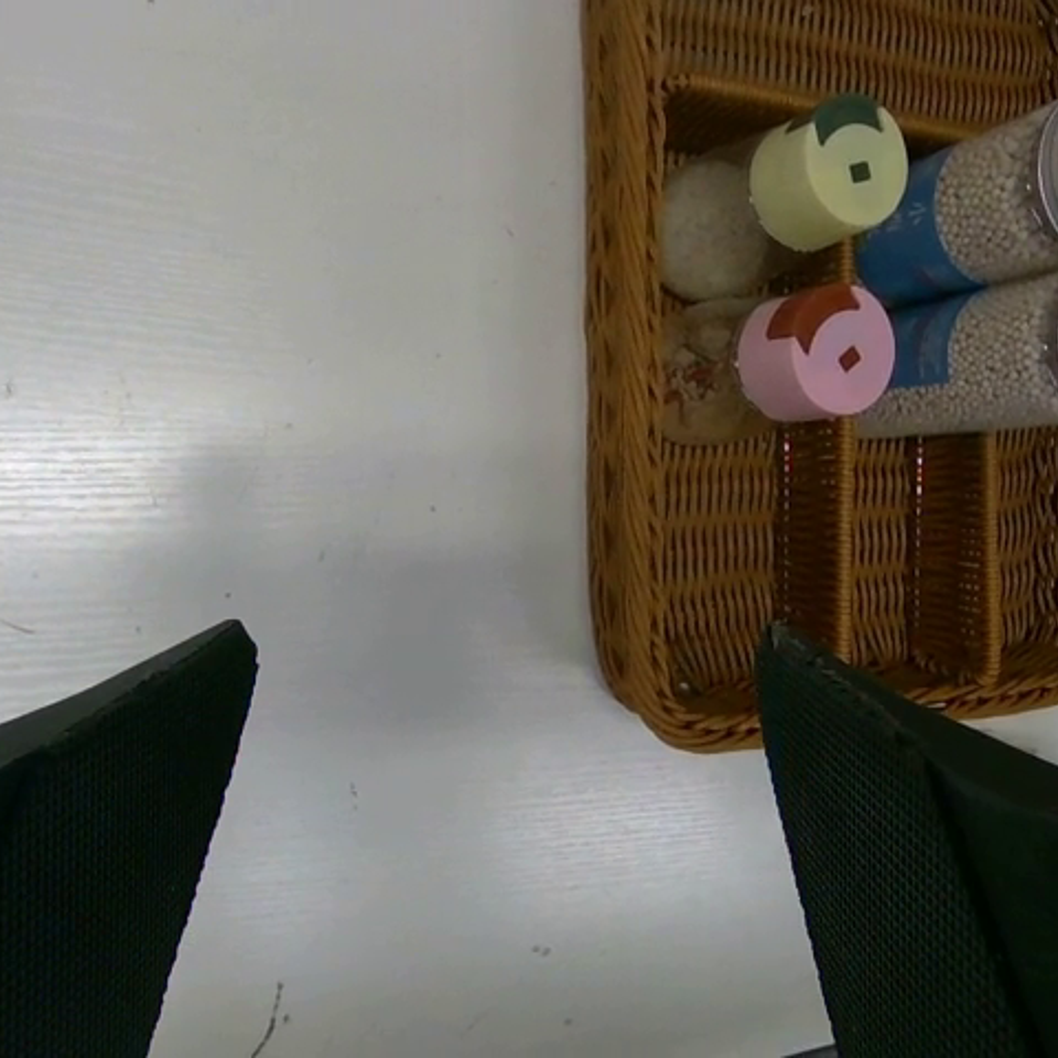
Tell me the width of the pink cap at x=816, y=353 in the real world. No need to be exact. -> 6 cm
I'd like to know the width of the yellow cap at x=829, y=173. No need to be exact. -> 6 cm
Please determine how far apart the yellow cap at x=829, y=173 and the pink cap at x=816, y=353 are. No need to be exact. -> 6 cm
